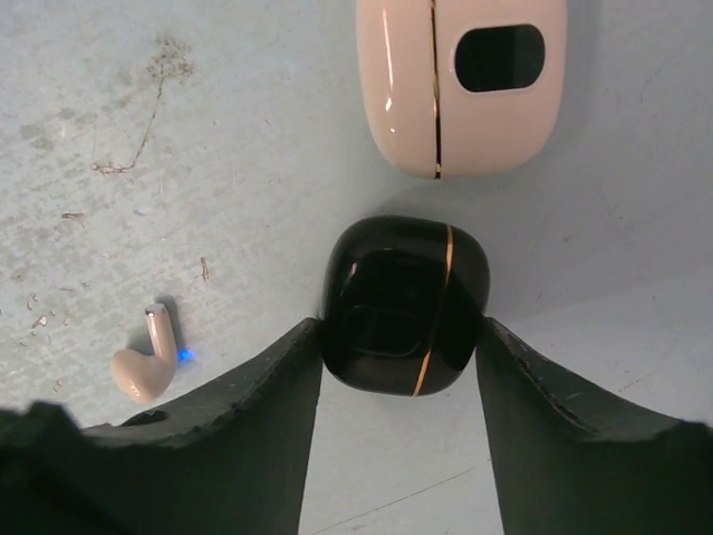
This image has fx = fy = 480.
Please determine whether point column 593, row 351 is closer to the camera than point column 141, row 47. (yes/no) no
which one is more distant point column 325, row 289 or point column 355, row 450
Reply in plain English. Point column 355, row 450, it's more distant.
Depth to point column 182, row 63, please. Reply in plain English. It's roughly 0.119 meters from the lens.
